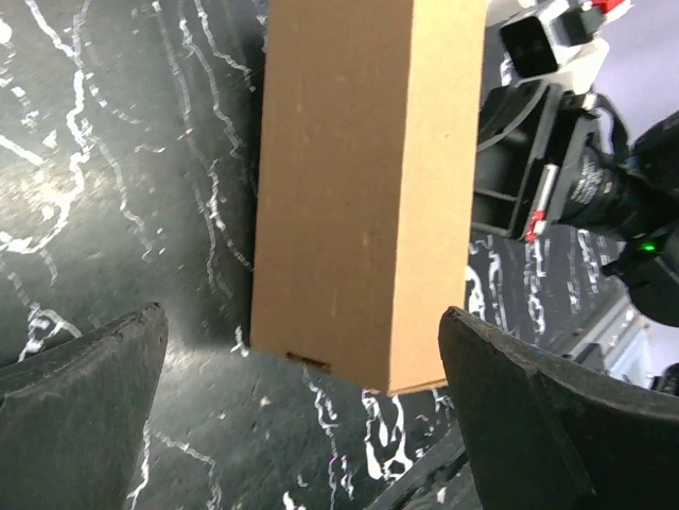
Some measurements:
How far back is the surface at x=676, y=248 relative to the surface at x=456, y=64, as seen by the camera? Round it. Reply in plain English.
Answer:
Approximately 13 cm.
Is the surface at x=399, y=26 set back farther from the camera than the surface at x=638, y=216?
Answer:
Nope.
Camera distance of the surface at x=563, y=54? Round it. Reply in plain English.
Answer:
Approximately 31 cm.
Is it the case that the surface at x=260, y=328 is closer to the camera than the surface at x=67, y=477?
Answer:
Nope.
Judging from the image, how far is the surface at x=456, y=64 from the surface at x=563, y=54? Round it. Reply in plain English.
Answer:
Best guess: 16 cm.
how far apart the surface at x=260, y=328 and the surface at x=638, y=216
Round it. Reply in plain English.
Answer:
My estimate is 28 cm.
